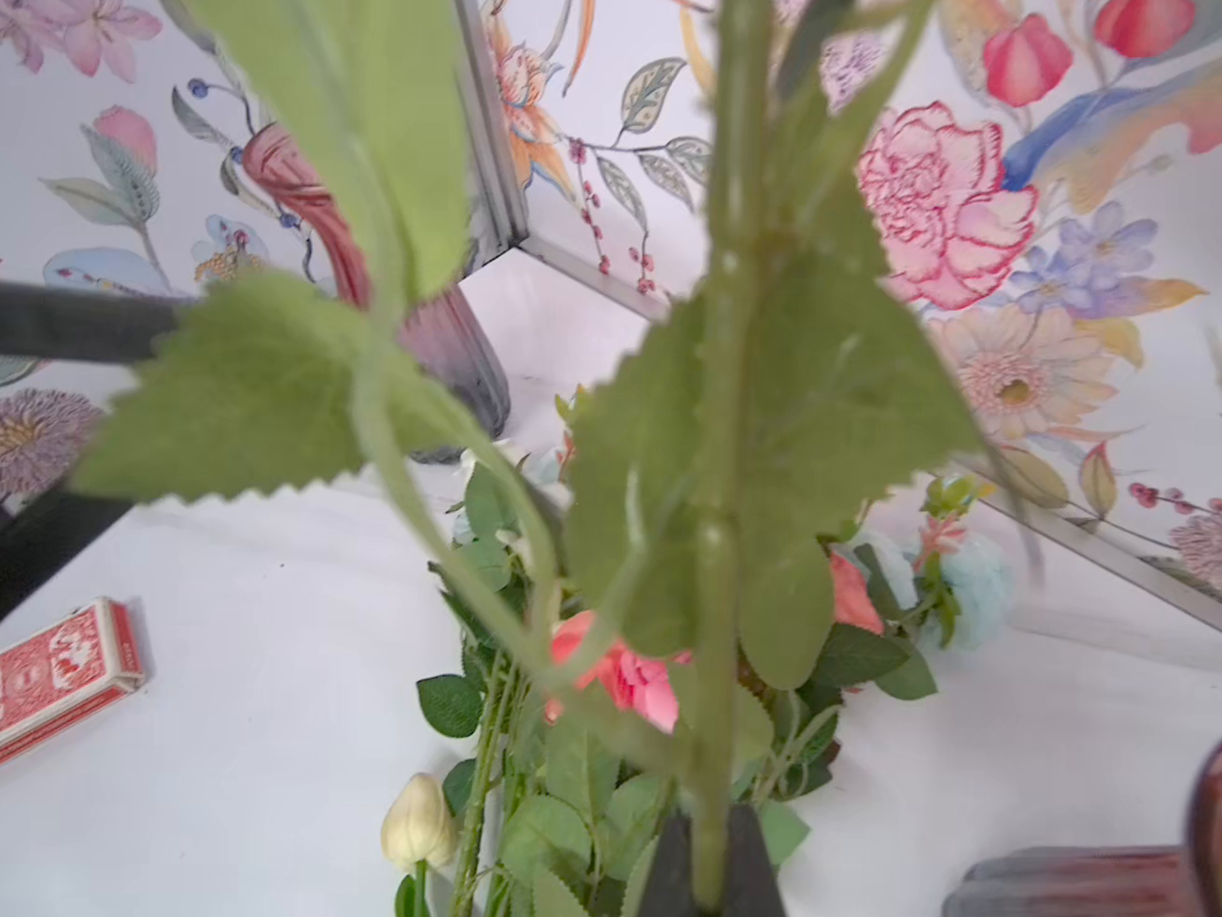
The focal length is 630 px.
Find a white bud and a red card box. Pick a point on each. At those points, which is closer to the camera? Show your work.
White bud: at (414, 828), depth ≈ 31.9 cm
Red card box: at (73, 670), depth ≈ 38.6 cm
Comparison: 31.9 < 38.6
Answer: white bud
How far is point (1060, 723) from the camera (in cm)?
37.4
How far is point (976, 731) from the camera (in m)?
0.37
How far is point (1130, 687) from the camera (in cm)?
38.6
